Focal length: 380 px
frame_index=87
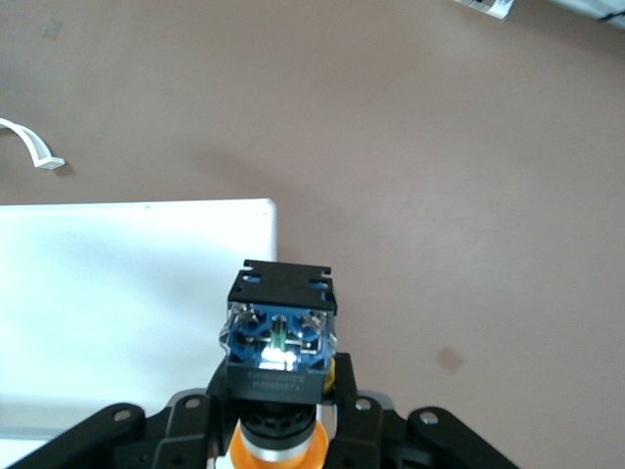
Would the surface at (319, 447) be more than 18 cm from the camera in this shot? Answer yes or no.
No
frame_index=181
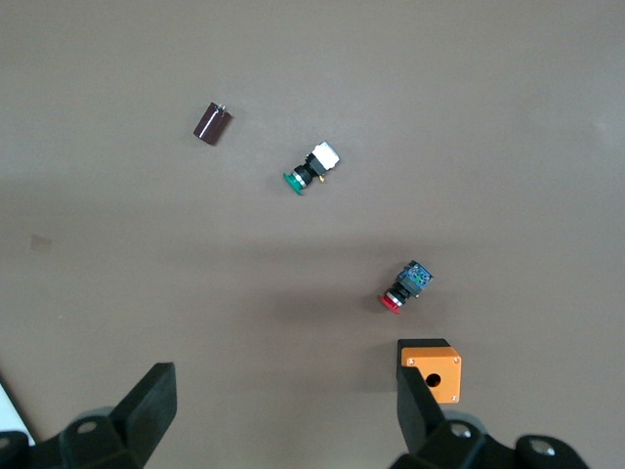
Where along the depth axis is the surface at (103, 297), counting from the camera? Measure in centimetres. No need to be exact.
I'd say 58 cm.
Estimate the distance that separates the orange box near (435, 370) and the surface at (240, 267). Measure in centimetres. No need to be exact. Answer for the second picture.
About 32 cm, straight-line.
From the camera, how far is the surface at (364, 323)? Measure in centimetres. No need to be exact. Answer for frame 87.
The camera is 47 cm from the surface at (364, 323).
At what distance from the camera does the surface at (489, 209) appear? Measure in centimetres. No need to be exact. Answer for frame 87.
I'd say 46 cm.
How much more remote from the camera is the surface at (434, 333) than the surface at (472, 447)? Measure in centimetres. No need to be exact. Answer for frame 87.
37 cm more distance.
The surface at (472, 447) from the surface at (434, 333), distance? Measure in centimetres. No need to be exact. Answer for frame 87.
About 39 cm.
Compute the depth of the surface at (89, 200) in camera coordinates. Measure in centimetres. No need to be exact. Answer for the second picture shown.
The surface at (89, 200) sits about 55 cm away.
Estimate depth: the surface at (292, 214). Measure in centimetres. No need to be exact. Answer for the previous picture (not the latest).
49 cm from the camera.
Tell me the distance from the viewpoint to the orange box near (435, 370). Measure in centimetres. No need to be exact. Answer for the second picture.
About 53 cm from the camera.
